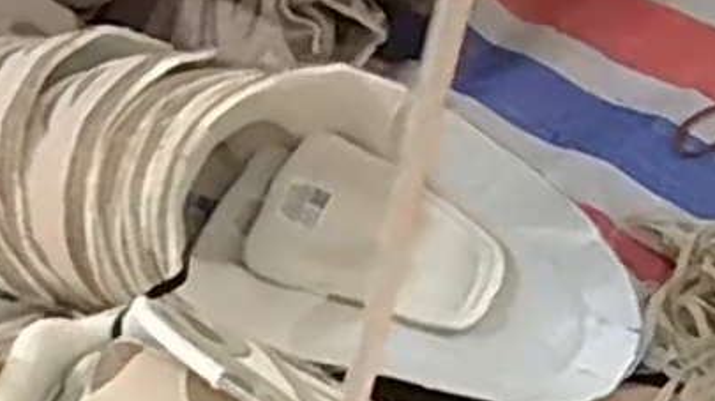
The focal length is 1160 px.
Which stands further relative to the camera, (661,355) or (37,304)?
(661,355)

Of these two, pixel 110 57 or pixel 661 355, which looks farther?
pixel 661 355

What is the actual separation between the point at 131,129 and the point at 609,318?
0.270m

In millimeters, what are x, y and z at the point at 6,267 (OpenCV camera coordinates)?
(-180, 34, 619)

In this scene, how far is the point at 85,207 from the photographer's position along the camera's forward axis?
59.7 cm

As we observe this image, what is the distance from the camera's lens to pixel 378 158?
632 millimetres

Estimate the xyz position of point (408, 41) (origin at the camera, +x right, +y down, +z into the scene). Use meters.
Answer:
(0.046, -0.143, 1.045)

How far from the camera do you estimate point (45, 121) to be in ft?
2.044

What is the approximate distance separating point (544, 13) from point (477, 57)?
8.9 centimetres

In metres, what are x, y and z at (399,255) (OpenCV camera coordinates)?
(0.023, 0.030, 0.632)

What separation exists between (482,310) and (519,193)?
0.066 metres

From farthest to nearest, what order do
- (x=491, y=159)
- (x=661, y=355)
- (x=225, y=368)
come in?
(x=661, y=355) > (x=491, y=159) > (x=225, y=368)

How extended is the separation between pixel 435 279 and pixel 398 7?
0.472 m

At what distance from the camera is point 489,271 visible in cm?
62.7

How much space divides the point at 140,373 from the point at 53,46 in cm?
24.3

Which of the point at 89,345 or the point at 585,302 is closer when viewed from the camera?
the point at 89,345

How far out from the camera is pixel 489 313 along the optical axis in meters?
0.631

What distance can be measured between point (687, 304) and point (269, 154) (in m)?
0.336

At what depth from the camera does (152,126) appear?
0.596 meters

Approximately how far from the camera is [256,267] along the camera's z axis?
0.633 metres

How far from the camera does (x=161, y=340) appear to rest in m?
0.471

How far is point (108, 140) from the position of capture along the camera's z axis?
599mm

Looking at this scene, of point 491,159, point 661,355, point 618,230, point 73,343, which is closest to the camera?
point 73,343
